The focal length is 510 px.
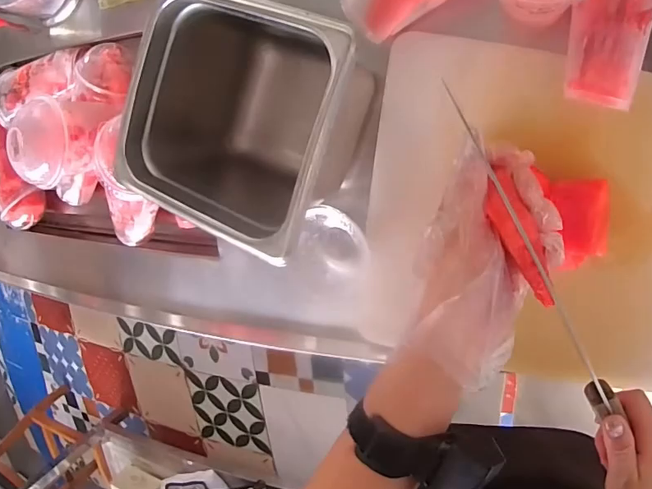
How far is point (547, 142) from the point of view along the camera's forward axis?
367 mm

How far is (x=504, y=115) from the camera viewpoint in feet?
1.218

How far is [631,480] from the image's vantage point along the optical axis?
26.4cm

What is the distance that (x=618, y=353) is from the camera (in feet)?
1.282

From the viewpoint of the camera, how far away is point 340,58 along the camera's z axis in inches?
11.42

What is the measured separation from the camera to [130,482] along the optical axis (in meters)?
1.805

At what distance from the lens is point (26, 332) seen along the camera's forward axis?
2425mm

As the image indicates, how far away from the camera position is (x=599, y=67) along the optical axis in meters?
0.305

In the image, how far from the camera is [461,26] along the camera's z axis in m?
0.437
